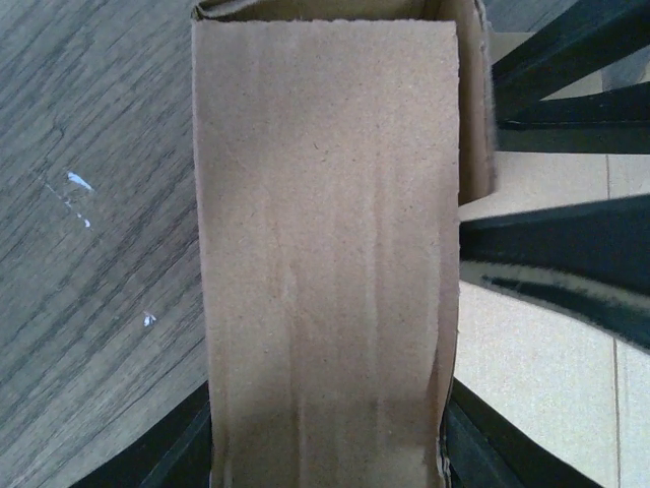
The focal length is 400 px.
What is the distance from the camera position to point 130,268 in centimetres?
16.6

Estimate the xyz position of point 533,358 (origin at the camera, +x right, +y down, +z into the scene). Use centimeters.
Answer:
(9.1, 4.9, 17.6)

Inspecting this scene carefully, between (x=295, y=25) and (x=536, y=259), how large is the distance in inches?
2.21

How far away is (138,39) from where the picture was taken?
0.522ft

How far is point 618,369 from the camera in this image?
0.178 m

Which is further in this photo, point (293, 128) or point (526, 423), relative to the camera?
point (526, 423)

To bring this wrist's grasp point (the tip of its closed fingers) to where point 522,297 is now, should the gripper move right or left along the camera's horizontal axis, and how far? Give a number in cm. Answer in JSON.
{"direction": "right", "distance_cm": 4.1}

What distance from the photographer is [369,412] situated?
0.074m

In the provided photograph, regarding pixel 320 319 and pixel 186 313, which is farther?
pixel 186 313

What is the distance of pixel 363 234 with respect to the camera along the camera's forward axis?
72 mm

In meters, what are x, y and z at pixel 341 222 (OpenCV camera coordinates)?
(0.002, -0.005, 0.071)

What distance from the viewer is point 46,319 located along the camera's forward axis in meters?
0.167

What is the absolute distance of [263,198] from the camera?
0.070m

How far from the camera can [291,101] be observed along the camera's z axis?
0.069 meters

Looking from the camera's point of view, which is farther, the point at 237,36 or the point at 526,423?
the point at 526,423

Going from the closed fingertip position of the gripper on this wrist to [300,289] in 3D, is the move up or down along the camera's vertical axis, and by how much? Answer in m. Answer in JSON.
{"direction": "up", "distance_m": 0.027}

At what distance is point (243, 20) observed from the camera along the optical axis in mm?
71

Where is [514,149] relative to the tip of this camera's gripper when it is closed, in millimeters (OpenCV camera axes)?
(52, -62, 17)

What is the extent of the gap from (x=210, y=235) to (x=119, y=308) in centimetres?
12.2

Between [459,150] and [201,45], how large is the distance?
51 mm

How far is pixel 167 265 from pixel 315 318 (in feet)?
0.379

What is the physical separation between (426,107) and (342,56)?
0.68 inches

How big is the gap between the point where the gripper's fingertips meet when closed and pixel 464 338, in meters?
0.098

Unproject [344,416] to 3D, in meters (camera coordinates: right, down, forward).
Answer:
(0.003, 0.031, 0.074)

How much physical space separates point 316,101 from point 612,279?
5.3cm
